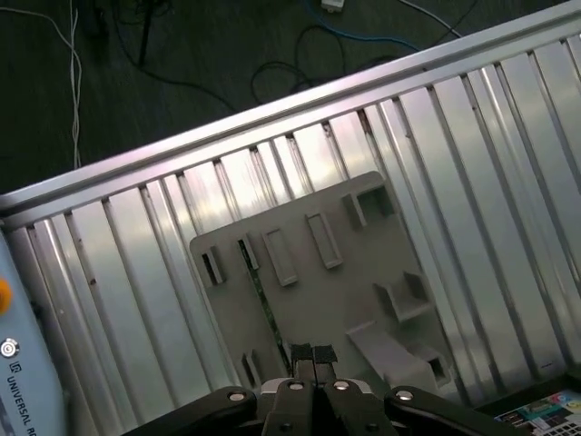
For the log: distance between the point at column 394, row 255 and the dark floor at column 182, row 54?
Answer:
Approx. 112.7 centimetres.
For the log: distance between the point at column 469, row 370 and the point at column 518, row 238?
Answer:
Approx. 14.8 centimetres.
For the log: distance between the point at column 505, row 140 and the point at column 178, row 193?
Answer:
Approx. 35.0 centimetres.
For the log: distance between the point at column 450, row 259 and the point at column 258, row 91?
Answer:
Approx. 99.7 centimetres.
